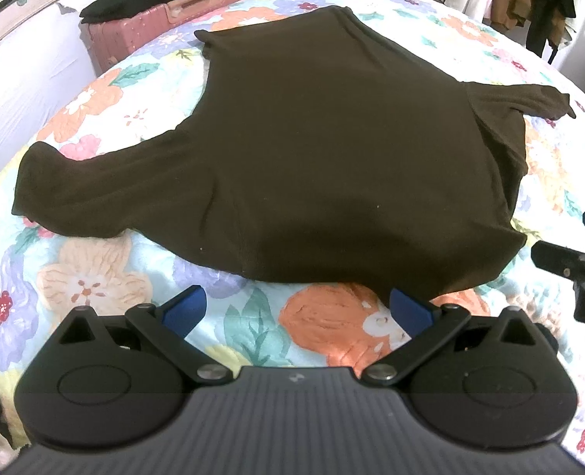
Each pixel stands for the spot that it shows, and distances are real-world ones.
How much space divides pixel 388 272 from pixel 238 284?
12.9 cm

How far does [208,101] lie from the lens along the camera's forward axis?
1.070ft

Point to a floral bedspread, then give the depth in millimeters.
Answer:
(95, 284), 236 millimeters

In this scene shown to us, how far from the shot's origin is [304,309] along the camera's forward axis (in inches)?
9.26

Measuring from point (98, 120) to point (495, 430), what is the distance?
50.6 centimetres

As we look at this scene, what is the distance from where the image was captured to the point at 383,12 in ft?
1.658

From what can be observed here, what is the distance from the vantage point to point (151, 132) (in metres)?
0.321

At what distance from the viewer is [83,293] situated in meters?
0.229

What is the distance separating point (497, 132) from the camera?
1.021 feet

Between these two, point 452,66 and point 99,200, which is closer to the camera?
point 99,200

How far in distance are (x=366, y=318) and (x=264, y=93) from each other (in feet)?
0.941

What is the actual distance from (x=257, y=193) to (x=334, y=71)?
0.756 feet

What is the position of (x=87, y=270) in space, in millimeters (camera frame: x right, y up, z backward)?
(-213, -37, -243)

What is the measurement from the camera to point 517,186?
0.860 feet

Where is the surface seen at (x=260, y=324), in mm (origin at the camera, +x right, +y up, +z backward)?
(-26, -71, -229)

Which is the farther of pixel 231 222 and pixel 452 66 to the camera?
pixel 452 66

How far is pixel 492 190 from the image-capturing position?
0.272 meters

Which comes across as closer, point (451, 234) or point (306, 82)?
point (451, 234)
